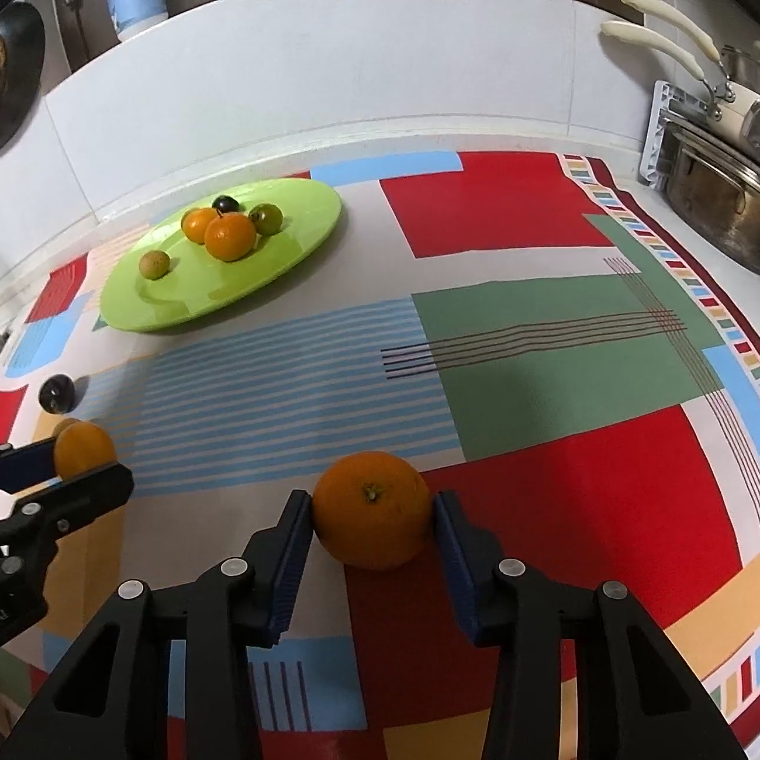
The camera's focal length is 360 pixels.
1. For the larger orange at <371, 502>, is its width over 3 inches?
no
